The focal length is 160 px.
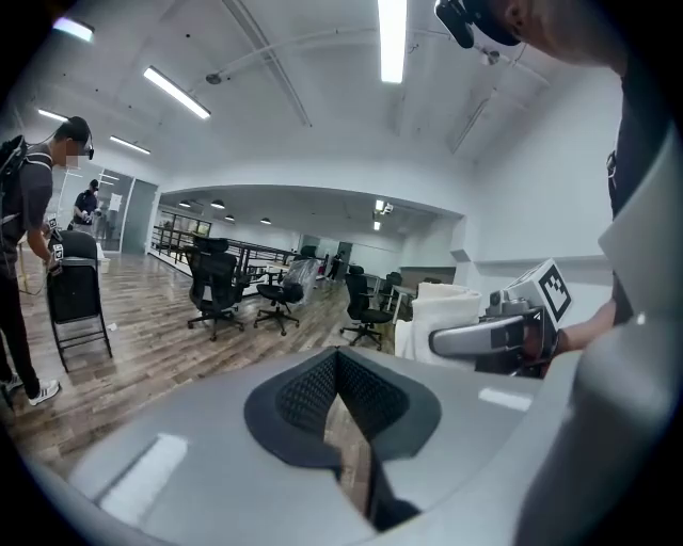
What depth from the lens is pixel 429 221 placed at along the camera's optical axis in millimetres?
4288

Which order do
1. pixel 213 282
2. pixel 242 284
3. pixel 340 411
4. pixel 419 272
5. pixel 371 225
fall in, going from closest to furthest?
1. pixel 340 411
2. pixel 213 282
3. pixel 242 284
4. pixel 419 272
5. pixel 371 225

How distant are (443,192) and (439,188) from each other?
0.293 ft

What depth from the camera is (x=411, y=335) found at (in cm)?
15.8

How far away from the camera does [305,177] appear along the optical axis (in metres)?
2.43

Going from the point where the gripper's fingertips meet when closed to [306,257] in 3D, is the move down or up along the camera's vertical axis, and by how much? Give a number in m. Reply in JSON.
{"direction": "up", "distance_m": 0.245}

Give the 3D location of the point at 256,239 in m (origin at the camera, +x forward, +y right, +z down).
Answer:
(4.944, -2.610, -1.000)

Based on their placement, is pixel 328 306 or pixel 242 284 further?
pixel 328 306

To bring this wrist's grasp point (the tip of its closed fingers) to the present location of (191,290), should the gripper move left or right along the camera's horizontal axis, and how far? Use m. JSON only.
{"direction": "left", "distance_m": 1.522}

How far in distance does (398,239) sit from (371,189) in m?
3.65

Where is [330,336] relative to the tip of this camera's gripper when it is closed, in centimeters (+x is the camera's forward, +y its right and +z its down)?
(212.4, -9.4, 91.5)

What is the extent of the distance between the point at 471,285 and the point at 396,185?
1773mm

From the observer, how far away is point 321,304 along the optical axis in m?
3.72

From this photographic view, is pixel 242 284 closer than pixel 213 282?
No

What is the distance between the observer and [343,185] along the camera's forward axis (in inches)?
90.48

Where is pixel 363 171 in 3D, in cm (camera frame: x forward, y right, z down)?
(224.0, 41.7, -152.1)

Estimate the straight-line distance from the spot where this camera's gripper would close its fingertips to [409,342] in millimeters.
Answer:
90

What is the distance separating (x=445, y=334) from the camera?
137 millimetres

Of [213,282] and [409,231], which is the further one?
[409,231]

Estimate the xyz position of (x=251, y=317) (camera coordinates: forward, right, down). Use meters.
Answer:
(2.190, -1.261, 0.709)

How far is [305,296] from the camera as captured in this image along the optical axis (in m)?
2.35

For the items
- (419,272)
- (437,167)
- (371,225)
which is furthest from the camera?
(371,225)

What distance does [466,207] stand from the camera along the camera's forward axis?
1.91 meters

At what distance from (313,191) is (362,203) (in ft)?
9.96

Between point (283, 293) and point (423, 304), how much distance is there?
215.1 centimetres

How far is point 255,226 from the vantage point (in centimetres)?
492.1

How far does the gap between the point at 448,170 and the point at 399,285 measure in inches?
135.30
